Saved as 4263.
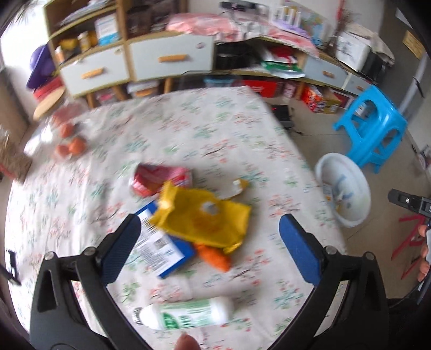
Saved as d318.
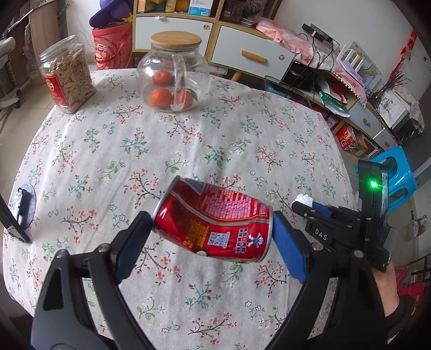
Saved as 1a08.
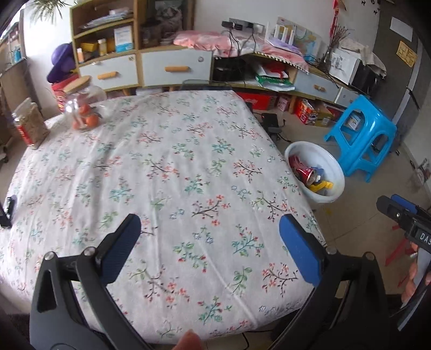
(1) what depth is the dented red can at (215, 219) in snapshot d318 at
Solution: 0.102 m
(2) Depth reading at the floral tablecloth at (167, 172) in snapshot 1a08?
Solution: 0.289 m
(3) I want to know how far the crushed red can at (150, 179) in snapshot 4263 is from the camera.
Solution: 0.212 m
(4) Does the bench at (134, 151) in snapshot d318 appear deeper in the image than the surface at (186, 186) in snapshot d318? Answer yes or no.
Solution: yes
